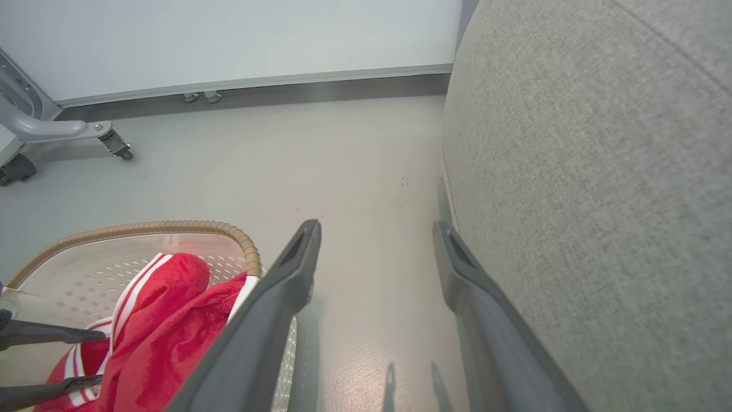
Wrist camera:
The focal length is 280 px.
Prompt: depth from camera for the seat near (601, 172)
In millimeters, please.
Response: 110 millimeters

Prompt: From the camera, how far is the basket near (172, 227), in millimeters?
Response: 280 millimeters

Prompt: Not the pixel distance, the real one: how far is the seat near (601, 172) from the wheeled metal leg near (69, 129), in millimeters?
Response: 831 millimeters

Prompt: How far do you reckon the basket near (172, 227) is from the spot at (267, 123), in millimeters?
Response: 401 millimeters

